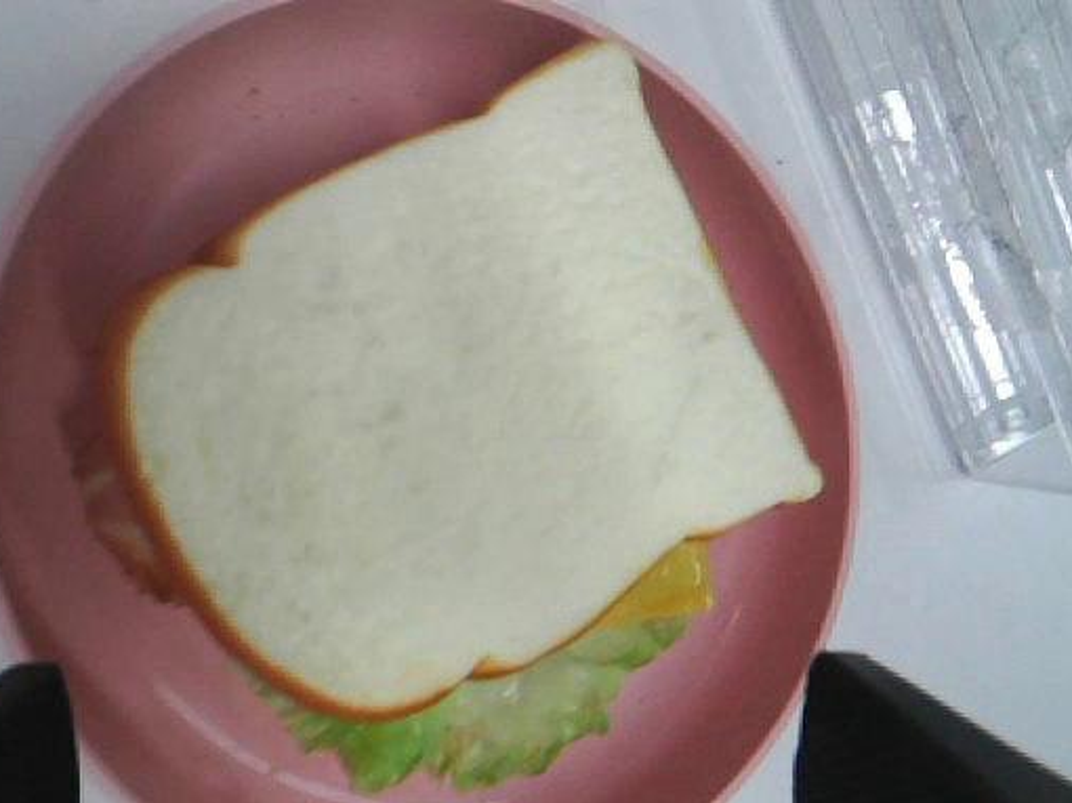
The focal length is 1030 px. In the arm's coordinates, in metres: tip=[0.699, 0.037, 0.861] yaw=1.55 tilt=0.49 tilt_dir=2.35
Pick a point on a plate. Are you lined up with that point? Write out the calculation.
Plate: pixel (268, 95)
Spot straight below the gripper: (287, 622)
Offset right in the image: about 0.004 m
Offset up in the image: about 0.107 m
Image right, in the arm's axes = (cos(yaw), sin(yaw)) = (cos(1.55), sin(1.55)) = (0.021, 1.000)
Image up, in the arm's axes = (-sin(yaw), cos(yaw)) = (-1.000, 0.021)
Move = offset right * image right + offset up * image up = 0.004 * (0.021, 1.000) + 0.107 * (-1.000, 0.021) = (-0.107, 0.006) m
Goal = tip + move = (0.699, 0.037) + (-0.107, 0.006) = (0.592, 0.043) m
Length of the move = sqrt((-0.107)^2 + 0.006^2) = 0.107 m
Lined up (within 0.02 m)? 0.107 >= 0.02, so no
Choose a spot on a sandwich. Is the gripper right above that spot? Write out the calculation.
Sandwich: pixel (442, 421)
Spot straight below the gripper: (287, 622)
Offset right in the image: about 0.028 m
Offset up in the image: about 0.037 m
Image right, in the arm's axes = (cos(yaw), sin(yaw)) = (cos(1.55), sin(1.55)) = (0.021, 1.000)
Image up, in the arm's axes = (-sin(yaw), cos(yaw)) = (-1.000, 0.021)
Move = offset right * image right + offset up * image up = 0.028 * (0.021, 1.000) + 0.037 * (-1.000, 0.021) = (-0.036, 0.029) m
Goal = tip + move = (0.699, 0.037) + (-0.036, 0.029) = (0.663, 0.066) m
Length of the move = sqrt((-0.036)^2 + 0.029^2) = 0.046 m
Lined up (within 0.02 m)? 0.046 >= 0.02, so no
